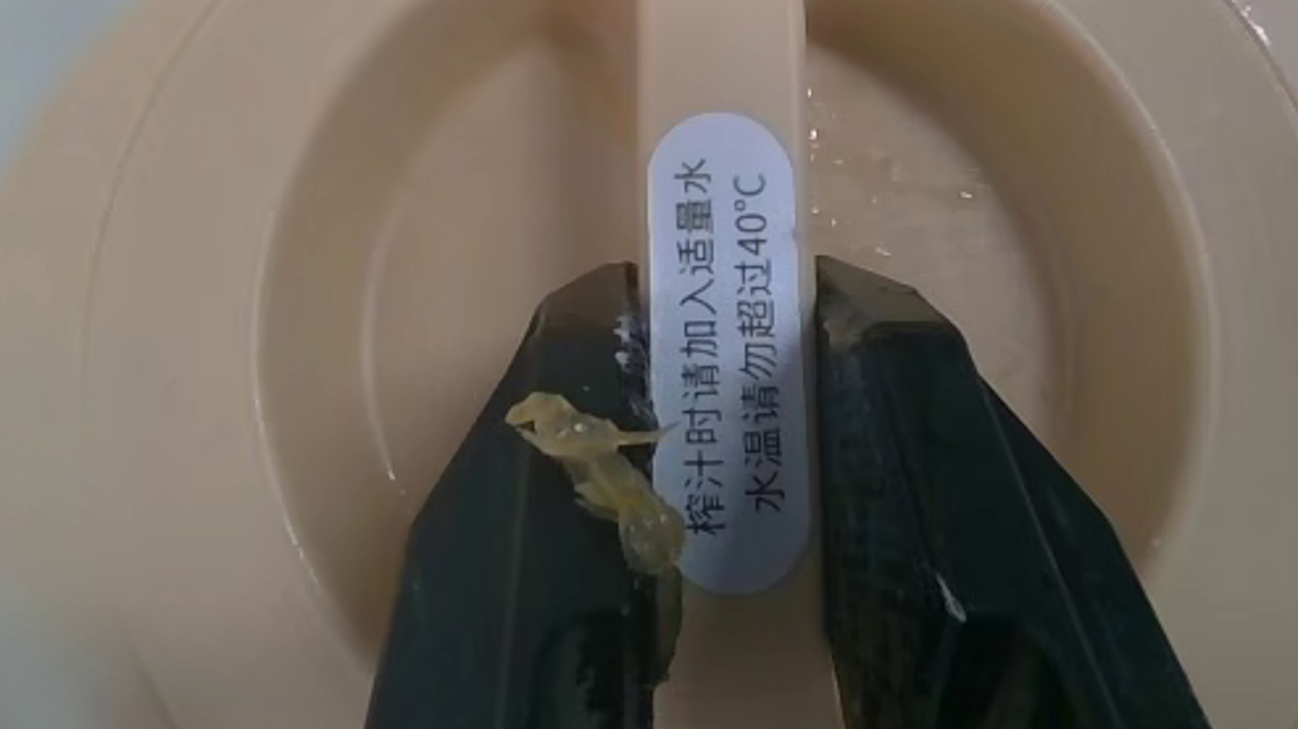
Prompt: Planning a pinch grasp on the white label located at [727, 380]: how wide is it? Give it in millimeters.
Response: 13

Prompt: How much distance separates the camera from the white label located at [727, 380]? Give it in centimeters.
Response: 8.6

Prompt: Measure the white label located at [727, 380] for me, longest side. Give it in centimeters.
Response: 4.2

